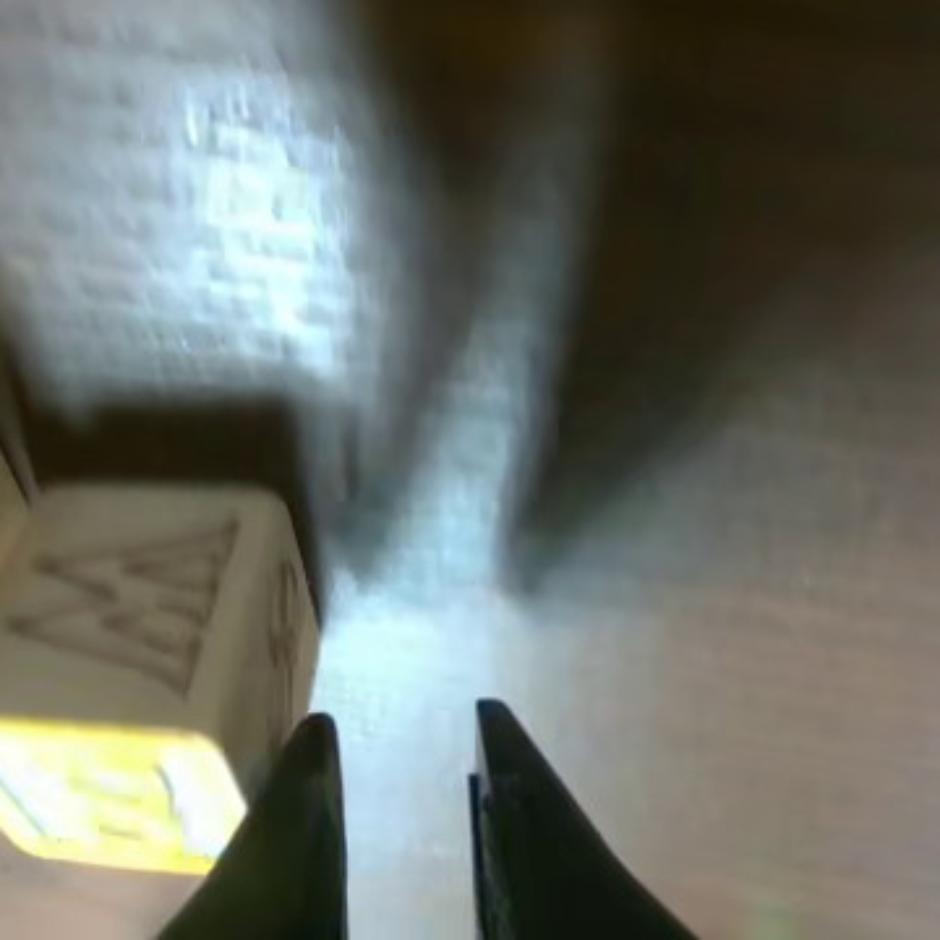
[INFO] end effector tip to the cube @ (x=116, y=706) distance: 34 millimeters
